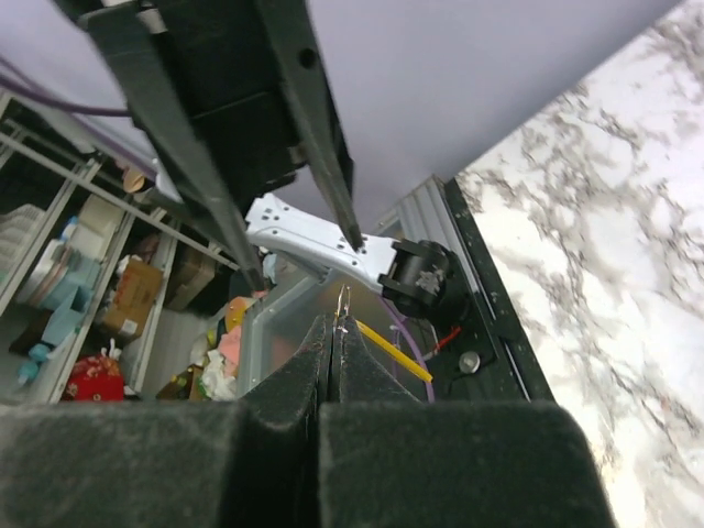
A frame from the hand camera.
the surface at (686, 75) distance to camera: 0.538 m
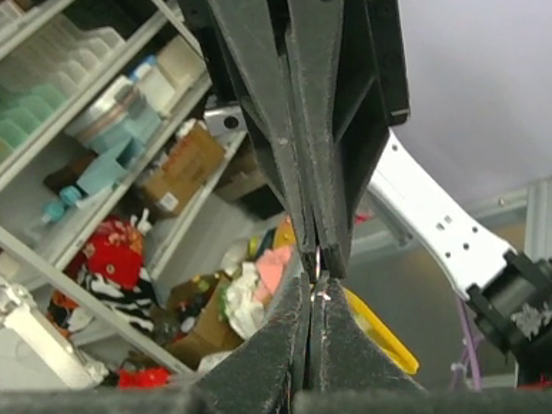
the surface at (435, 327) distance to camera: 0.717 m
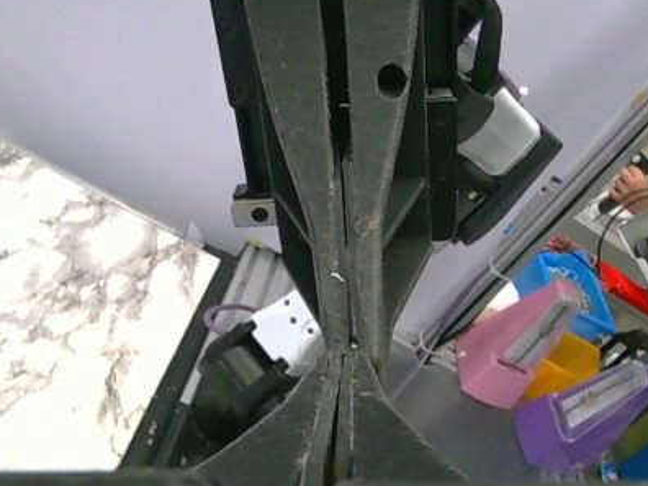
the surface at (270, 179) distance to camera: 0.206 m
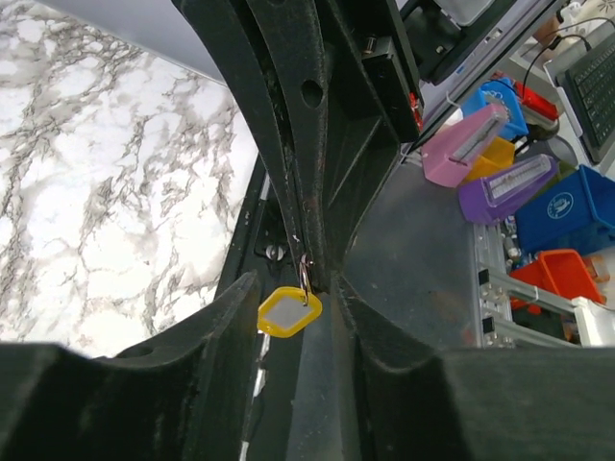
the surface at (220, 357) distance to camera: 0.089 m
